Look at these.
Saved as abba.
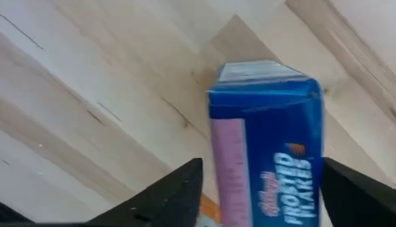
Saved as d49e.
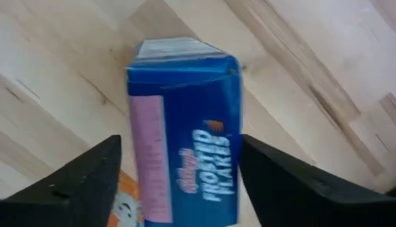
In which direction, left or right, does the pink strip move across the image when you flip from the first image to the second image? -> left
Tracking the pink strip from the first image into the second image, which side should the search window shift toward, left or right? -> left
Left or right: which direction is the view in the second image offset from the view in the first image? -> right
